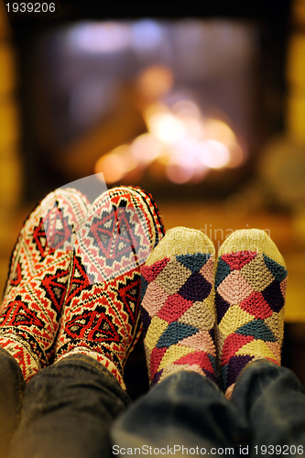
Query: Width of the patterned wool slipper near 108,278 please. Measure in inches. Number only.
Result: 4
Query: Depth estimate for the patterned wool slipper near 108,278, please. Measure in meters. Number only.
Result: 0.67
